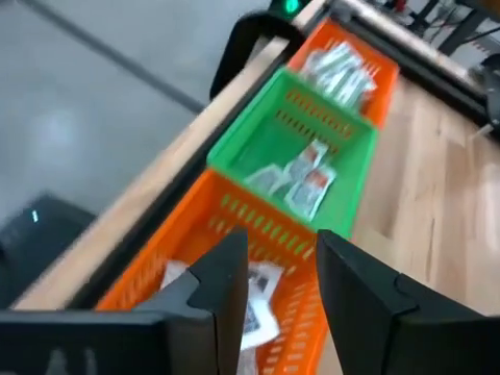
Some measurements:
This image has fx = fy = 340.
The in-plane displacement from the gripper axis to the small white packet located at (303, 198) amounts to 3.0 cm right and 5.6 cm down.
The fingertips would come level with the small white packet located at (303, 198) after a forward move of 18.8 cm.
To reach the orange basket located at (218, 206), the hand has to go left.
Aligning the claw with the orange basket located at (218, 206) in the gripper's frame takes 4.0 cm left and 3.9 cm down.
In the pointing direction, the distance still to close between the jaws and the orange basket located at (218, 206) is 12.8 cm.
